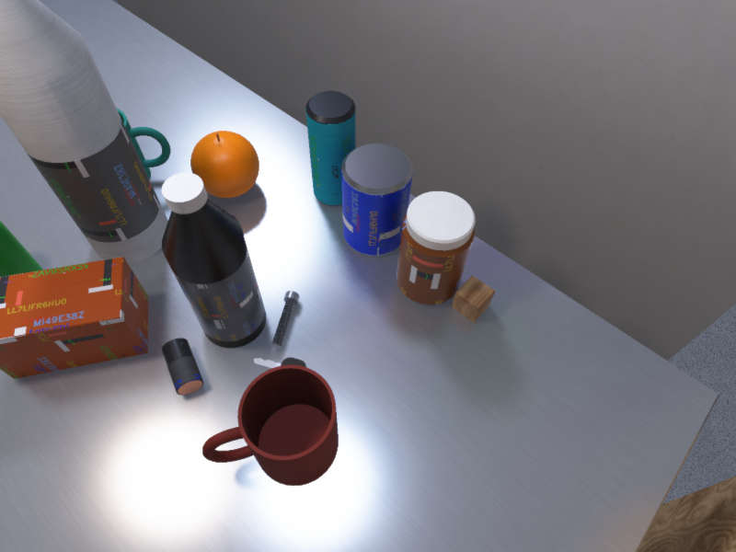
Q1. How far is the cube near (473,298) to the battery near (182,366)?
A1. Roughly 11.7 inches.

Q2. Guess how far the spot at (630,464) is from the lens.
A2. Roughly 18.6 inches.

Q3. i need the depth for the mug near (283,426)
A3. Roughly 18.9 inches.

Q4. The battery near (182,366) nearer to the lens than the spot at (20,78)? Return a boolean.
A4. False

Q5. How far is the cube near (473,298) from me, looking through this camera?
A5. Roughly 21.0 inches.

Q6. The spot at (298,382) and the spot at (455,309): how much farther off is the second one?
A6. Roughly 4.4 inches.

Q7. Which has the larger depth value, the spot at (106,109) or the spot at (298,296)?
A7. The spot at (298,296).

